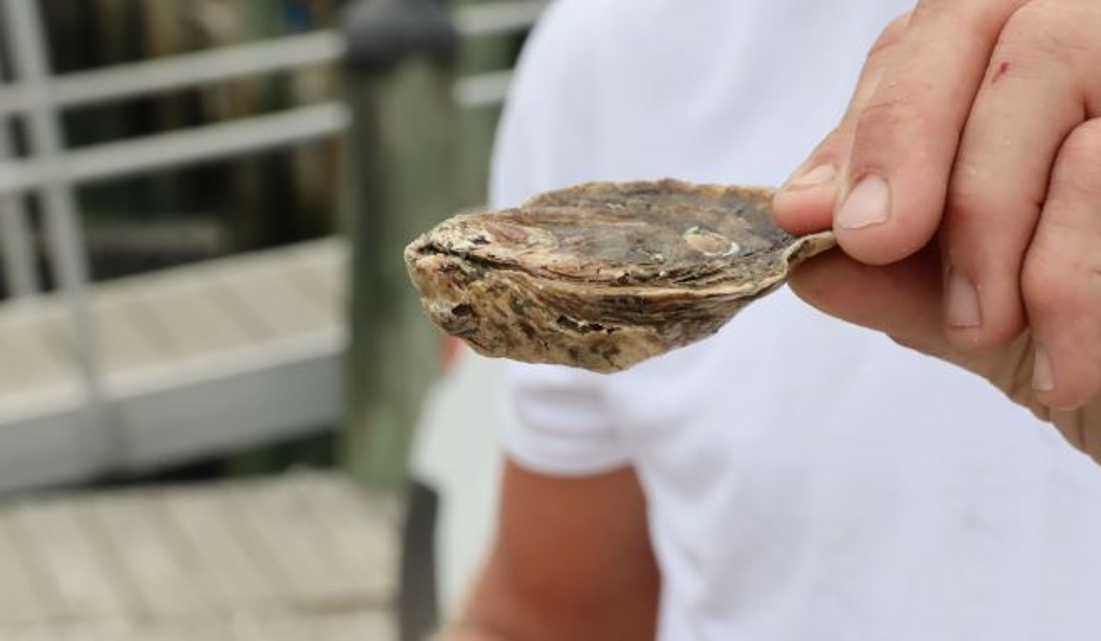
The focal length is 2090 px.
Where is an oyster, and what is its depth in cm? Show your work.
Position in the image: (603, 270)
Edges: (418, 291), (831, 244)
Apparent span = sqrt((831 - 418)^2 + (291 - 244)^2) = 416 px
Actual span: about 8.0 cm
Distance from the camera = focal length * actual span / apparent span = 2090 * 8.0 / 416 = 40.2 cm
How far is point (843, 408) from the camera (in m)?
0.51
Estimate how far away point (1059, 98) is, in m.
0.39
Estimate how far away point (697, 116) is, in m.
0.54
